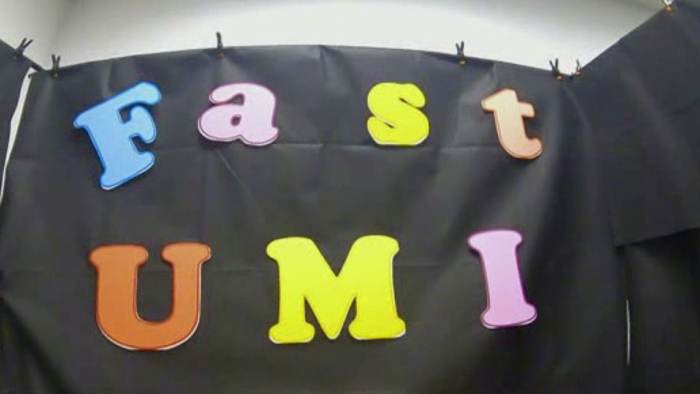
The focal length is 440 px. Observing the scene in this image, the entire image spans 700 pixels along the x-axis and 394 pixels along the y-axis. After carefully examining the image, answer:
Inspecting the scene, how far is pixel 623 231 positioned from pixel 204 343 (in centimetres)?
115.0

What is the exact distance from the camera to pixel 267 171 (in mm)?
1109

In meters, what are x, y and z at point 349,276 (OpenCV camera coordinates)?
(-0.001, 0.218, 1.037)

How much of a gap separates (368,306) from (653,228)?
2.717ft

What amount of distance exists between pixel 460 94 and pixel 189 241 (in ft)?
3.04

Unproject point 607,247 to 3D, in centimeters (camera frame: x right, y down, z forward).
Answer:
(69.3, 11.0, 101.4)

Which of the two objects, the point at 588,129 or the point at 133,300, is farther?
the point at 588,129

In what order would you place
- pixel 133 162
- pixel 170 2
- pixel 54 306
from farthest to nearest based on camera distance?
pixel 170 2, pixel 133 162, pixel 54 306

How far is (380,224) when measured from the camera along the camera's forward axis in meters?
1.10

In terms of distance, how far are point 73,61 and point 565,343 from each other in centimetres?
173.0

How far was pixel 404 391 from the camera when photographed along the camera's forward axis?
92.8 cm

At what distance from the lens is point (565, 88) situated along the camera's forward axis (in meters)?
1.26

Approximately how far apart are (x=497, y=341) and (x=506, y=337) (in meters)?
0.03

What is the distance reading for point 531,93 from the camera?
49.95 inches

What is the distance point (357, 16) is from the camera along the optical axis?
143.3cm

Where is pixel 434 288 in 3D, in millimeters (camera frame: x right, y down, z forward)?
(215, 251, 1044)

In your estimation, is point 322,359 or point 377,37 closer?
point 322,359

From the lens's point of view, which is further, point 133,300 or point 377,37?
point 377,37

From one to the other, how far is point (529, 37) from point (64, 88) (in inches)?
65.47

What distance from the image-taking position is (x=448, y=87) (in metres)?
1.30

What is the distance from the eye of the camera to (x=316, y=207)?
1.09m

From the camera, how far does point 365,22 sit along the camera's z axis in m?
1.43

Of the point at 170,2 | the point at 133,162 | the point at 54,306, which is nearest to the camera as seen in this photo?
the point at 54,306
